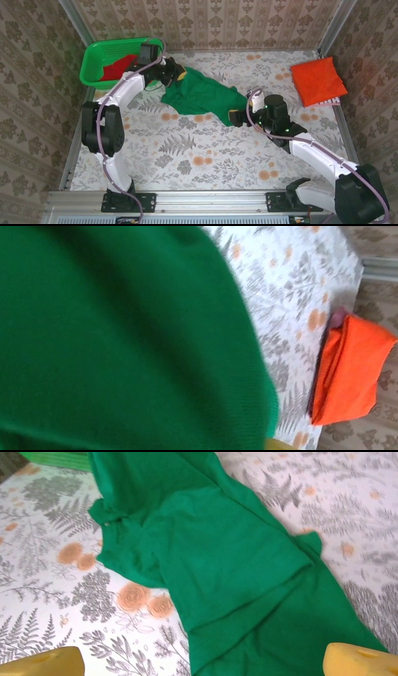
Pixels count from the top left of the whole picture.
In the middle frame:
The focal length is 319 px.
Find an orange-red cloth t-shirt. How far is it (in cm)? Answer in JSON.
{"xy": [349, 379], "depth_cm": 59.9}
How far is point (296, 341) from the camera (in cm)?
51.3
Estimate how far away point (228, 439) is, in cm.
6.7
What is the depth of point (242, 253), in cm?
34.8
